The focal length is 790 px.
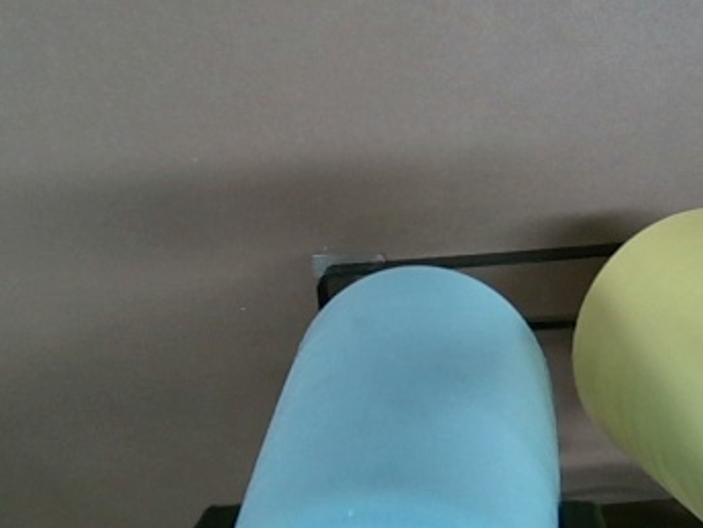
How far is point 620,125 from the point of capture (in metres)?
0.280

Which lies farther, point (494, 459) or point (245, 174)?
point (245, 174)

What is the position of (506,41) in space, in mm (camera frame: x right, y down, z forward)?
(56, -80, 278)

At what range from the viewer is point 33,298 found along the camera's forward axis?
320 mm

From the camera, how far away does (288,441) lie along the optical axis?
147 millimetres

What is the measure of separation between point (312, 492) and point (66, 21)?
22.7cm

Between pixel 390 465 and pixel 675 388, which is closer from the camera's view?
pixel 390 465

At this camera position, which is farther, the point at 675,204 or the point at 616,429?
the point at 675,204

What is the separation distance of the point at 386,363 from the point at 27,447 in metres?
0.228

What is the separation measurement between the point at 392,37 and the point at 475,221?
7.4 centimetres

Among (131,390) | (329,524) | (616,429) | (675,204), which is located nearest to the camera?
(329,524)

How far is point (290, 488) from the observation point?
0.131 m

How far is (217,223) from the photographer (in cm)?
30.5

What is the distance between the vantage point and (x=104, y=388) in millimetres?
326

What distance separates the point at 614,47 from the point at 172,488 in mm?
244

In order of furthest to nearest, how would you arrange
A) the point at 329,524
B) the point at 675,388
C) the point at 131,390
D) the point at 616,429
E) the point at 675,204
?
the point at 131,390
the point at 675,204
the point at 616,429
the point at 675,388
the point at 329,524

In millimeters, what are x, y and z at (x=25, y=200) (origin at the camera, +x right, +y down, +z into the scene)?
(-120, -24, 311)

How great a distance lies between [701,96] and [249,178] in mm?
170

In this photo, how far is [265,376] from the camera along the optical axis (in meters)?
0.318

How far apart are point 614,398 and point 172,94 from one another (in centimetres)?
19.0

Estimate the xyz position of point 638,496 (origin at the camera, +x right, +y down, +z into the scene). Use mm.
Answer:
(117, 95, 312)

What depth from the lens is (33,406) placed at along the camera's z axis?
1.086 feet

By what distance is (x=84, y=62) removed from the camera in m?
0.296
